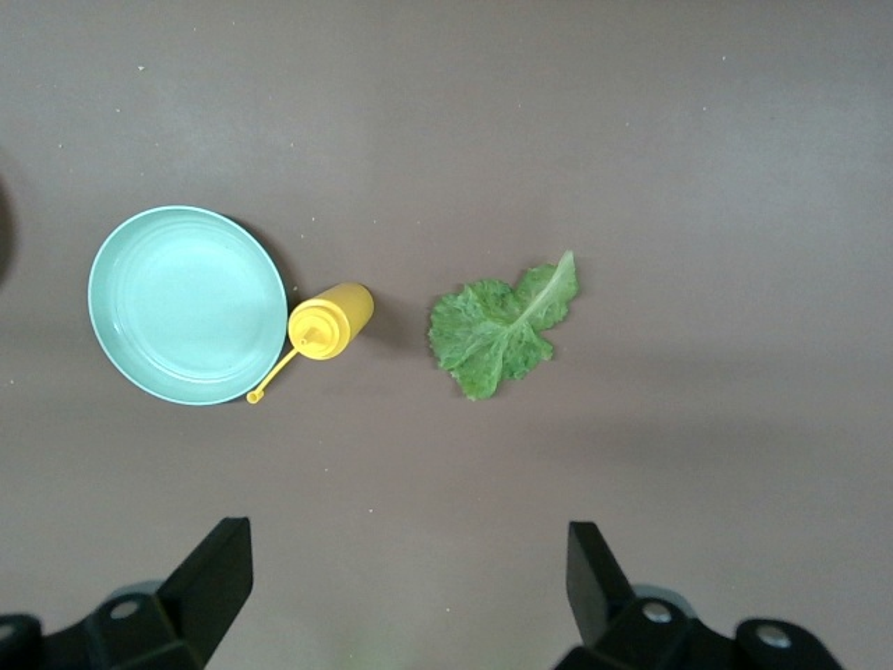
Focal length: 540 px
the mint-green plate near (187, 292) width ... 20 cm
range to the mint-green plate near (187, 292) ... 55 cm
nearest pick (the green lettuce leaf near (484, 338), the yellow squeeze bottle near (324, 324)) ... The yellow squeeze bottle
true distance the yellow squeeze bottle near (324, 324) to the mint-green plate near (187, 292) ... 23 cm
